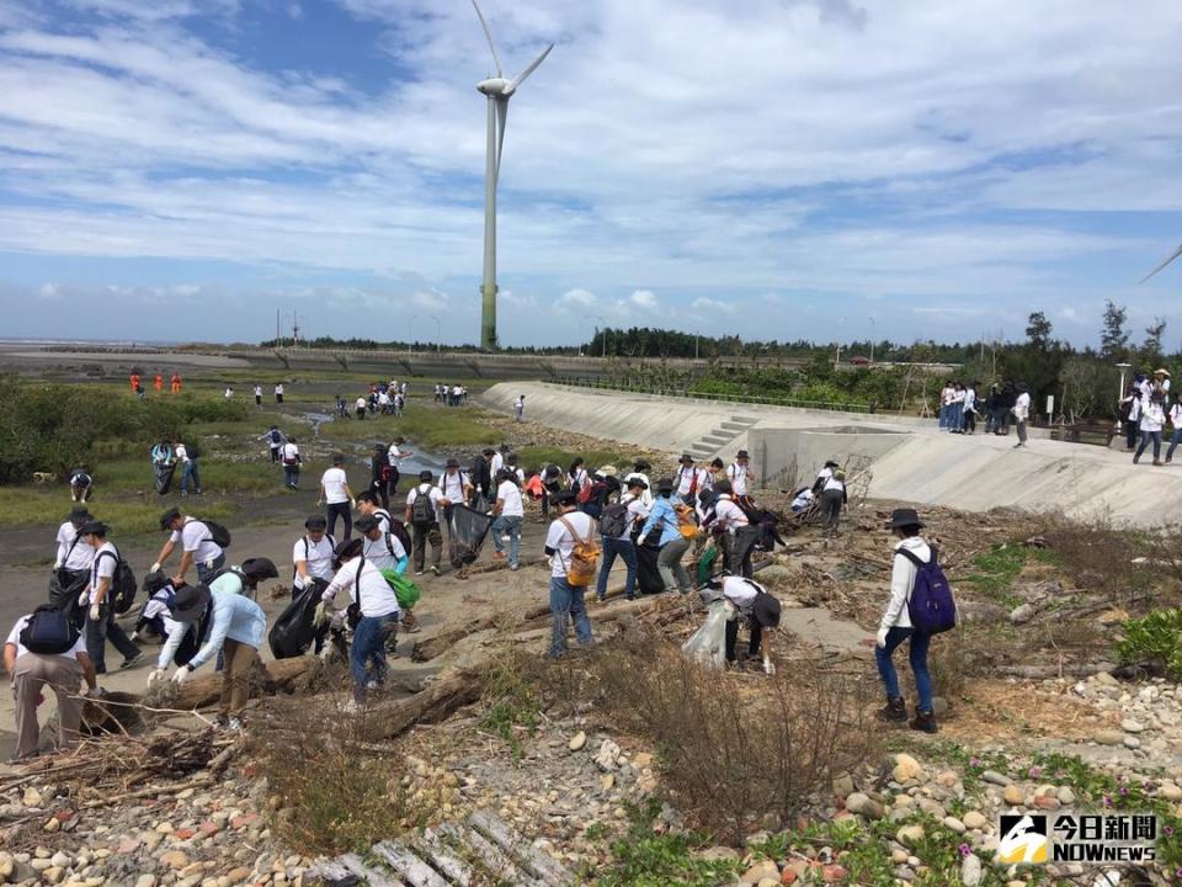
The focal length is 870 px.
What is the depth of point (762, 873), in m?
4.836
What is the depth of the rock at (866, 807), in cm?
530.1
